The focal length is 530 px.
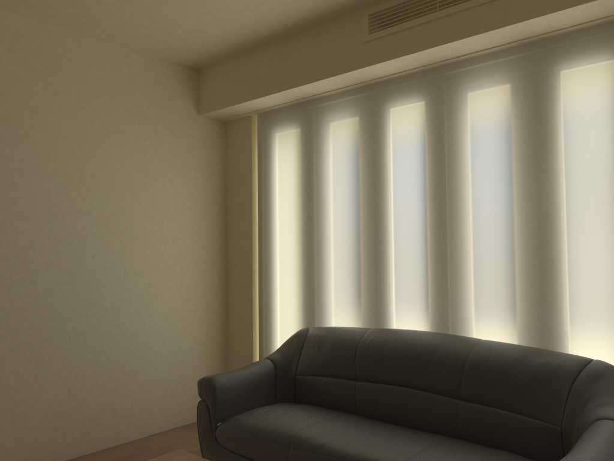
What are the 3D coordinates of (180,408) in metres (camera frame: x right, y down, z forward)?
(-1.04, 1.46, 4.36)

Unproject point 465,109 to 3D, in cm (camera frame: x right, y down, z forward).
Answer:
(98, -75, 328)

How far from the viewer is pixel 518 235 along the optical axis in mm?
3051

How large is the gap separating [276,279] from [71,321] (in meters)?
1.54

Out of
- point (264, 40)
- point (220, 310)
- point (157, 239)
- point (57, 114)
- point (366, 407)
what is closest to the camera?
point (366, 407)

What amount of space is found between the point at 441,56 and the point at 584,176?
3.62ft

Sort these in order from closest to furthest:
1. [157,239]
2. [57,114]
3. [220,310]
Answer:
1. [57,114]
2. [157,239]
3. [220,310]

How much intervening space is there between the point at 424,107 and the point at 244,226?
1900 millimetres

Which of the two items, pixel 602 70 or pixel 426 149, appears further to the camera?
pixel 426 149

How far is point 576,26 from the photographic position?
2.84 metres

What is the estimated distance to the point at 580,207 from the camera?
2.84 m

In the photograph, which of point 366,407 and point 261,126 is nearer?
point 366,407

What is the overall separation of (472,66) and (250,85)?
1729 millimetres

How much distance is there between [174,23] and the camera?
367cm

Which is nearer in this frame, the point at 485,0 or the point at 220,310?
the point at 485,0

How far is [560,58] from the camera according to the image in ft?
9.58

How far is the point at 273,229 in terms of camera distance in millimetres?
4366

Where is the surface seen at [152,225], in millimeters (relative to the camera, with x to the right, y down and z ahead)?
(-1227, -36, 4227)

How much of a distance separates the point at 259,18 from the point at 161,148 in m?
1.35

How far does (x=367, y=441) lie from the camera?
2.65m

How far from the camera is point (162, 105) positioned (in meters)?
4.34

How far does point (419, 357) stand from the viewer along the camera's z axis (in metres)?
3.01

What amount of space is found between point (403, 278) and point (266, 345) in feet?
4.71
